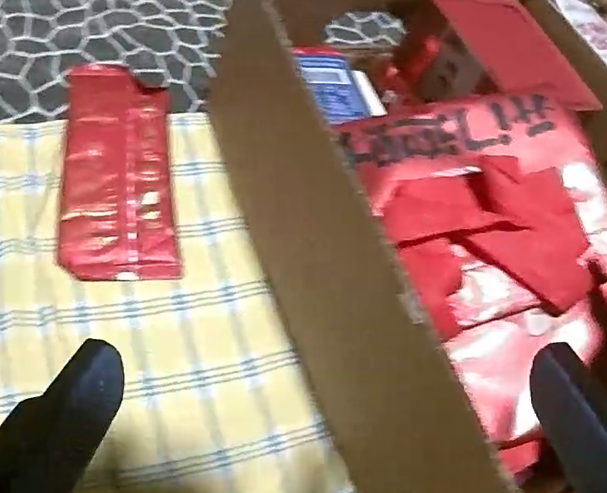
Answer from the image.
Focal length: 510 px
**Is the surface at (191, 379) farther from the camera than the surface at (28, 430)?**
Yep

**Is the surface at (110, 440) or is the surface at (83, 56) the farther one from the camera?**
surface at (83, 56)

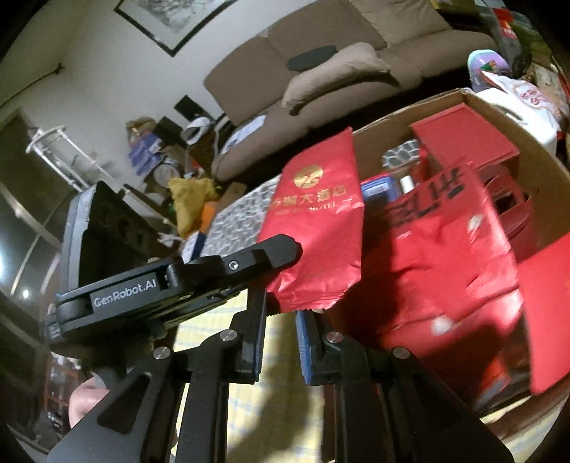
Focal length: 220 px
**Is the surface at (258, 155) farther from the camera than the surface at (450, 145)?**
Yep

**Is the surface at (277, 166) or is the surface at (250, 110) the farther one from the camera?**
surface at (250, 110)

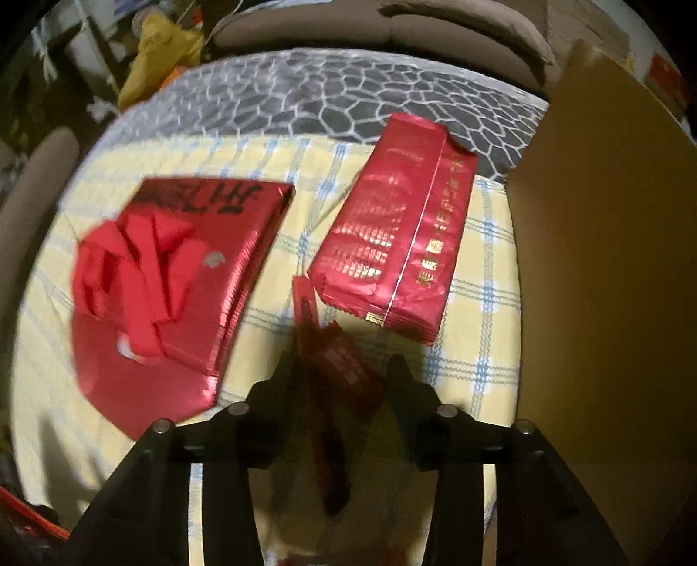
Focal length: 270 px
**Is the surface at (392, 228) farther from the camera than the surface at (518, 105)?**
Nope

**Is the surface at (370, 214) or is the surface at (294, 475) the farther one from the camera?**
surface at (370, 214)

